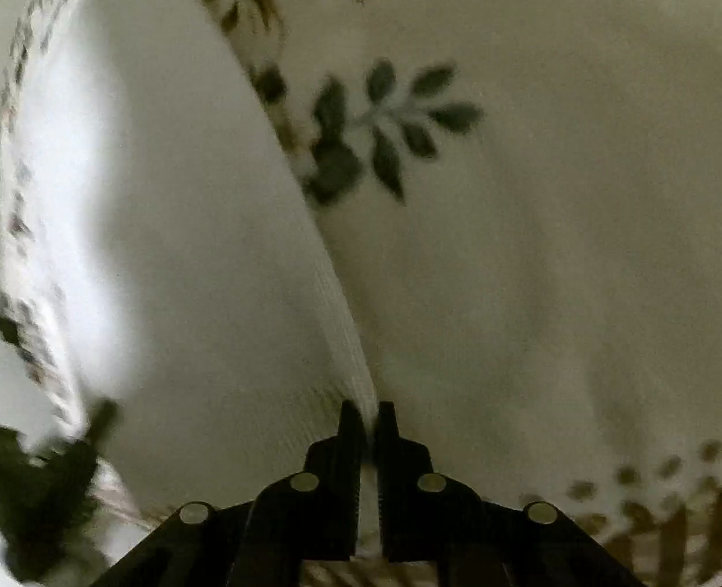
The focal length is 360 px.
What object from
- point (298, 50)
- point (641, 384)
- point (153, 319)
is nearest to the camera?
point (641, 384)

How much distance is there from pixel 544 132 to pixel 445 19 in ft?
0.175

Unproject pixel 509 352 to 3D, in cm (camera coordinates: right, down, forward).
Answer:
(4.8, 1.9, 10.6)

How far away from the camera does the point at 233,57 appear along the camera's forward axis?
12.1cm

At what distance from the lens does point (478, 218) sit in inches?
4.16

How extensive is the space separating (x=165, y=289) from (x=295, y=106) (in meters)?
0.103

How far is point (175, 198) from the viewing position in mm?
143

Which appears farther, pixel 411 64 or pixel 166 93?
pixel 166 93

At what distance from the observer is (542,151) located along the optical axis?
0.094 meters

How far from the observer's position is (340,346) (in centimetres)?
12.6

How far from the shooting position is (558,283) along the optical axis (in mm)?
99

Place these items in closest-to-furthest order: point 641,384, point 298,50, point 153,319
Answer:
point 641,384, point 298,50, point 153,319

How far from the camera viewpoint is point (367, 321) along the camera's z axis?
12.3 cm

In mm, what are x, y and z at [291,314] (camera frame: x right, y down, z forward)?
(-26, 8, 131)

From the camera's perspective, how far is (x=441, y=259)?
0.366 ft

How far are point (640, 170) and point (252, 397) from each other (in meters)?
0.172

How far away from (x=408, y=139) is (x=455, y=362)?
76mm

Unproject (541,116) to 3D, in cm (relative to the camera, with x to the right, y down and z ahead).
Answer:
(5.6, -5.7, 9.2)

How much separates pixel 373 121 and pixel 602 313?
9.7cm

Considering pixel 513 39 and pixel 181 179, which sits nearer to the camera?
pixel 513 39

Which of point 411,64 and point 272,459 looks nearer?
point 411,64

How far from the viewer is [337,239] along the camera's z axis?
0.402ft

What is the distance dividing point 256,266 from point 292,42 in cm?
9.6
